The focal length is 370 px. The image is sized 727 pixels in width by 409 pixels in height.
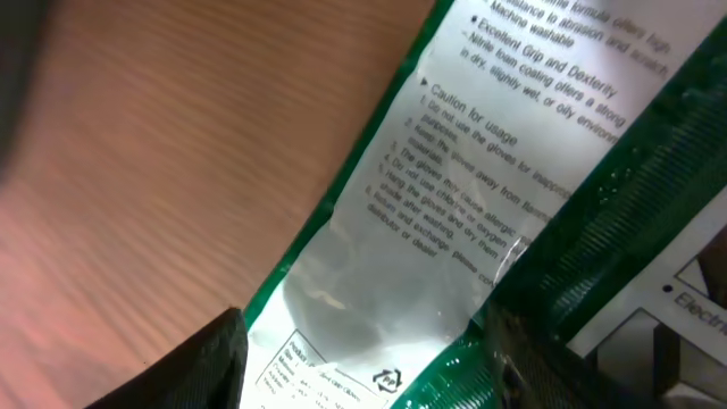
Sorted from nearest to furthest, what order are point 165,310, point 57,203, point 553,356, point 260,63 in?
point 553,356 < point 260,63 < point 165,310 < point 57,203

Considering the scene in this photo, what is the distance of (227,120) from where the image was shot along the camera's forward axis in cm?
12.6

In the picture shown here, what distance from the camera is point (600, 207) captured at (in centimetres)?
7.9

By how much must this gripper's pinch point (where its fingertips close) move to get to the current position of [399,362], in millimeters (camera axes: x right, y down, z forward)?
(11, 8, 4)

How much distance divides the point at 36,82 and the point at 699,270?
243 mm

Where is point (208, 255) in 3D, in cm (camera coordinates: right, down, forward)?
(-5.5, 1.9, 13.4)

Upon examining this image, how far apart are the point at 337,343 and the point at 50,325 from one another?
16.0 cm

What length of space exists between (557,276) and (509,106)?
0.133ft

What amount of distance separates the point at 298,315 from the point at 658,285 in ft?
0.288

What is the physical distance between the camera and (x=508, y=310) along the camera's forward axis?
0.089m

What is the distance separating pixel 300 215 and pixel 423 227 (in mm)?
44

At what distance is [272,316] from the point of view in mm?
110

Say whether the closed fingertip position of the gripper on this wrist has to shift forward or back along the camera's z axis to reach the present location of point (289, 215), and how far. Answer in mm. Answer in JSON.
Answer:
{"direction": "forward", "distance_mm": 25}

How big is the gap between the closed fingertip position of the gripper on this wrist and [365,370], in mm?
14

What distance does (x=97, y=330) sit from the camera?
162 millimetres

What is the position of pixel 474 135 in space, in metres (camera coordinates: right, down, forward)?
(0.027, -0.016, 0.088)

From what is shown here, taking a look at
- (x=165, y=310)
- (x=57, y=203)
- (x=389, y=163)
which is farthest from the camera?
(x=57, y=203)

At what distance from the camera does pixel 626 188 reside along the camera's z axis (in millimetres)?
77

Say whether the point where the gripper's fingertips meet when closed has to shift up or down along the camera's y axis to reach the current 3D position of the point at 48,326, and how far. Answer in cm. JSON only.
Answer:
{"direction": "down", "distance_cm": 2.5}

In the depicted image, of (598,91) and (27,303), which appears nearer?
(598,91)

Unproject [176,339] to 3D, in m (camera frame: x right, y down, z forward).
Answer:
(-0.072, 0.054, 0.144)

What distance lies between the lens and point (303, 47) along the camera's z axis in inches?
4.46

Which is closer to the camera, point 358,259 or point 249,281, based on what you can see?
point 358,259

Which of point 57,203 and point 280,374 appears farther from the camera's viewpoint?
point 57,203

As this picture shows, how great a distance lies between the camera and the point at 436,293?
9.4cm

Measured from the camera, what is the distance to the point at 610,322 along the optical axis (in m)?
0.080
